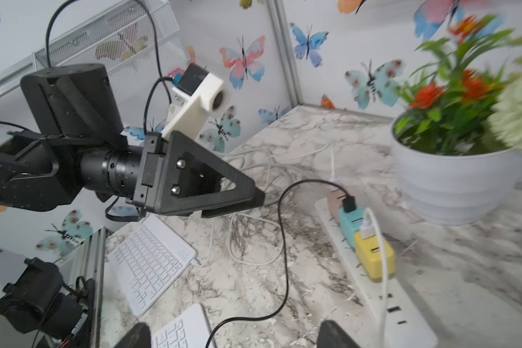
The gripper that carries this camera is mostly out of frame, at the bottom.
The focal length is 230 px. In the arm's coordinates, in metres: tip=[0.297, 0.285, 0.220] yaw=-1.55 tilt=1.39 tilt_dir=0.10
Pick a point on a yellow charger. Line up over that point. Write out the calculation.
Yellow charger: pixel (367, 251)
Where the gripper would land: below the image
Error right in the image: about 0.101 m
Error up in the image: about 0.124 m
Image right, in the arm's axes = (cos(yaw), sin(yaw)) = (cos(-1.55), sin(-1.55)) = (0.021, -1.000)
Image up, in the arm's axes = (-sin(yaw), cos(yaw)) = (1.000, 0.021)
Move = error right * image right + error up * image up = 0.101 * (0.021, -1.000) + 0.124 * (1.000, 0.021) = (0.126, -0.098) m
Goal = tip + move = (0.297, 0.285) + (0.126, -0.098) = (0.423, 0.187) m
Length of the move = sqrt(0.126^2 + (-0.098)^2) = 0.160 m
Lined up already (within 0.02 m)? 0.160 >= 0.02, so no
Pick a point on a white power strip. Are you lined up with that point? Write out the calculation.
White power strip: pixel (411, 339)
Where the gripper would land: below the image
Error right in the image: about 0.109 m
Error up in the image: about 0.057 m
Image right, in the arm's axes = (cos(yaw), sin(yaw)) = (cos(-1.55), sin(-1.55)) = (0.021, -1.000)
Image up, in the arm's axes = (-sin(yaw), cos(yaw)) = (1.000, 0.021)
Move = error right * image right + error up * image up = 0.109 * (0.021, -1.000) + 0.057 * (1.000, 0.021) = (0.059, -0.108) m
Goal = tip + move = (0.297, 0.285) + (0.059, -0.108) = (0.356, 0.177) m
Length of the move = sqrt(0.059^2 + (-0.108)^2) = 0.123 m
Lined up (within 0.02 m)? 0.123 >= 0.02, so no
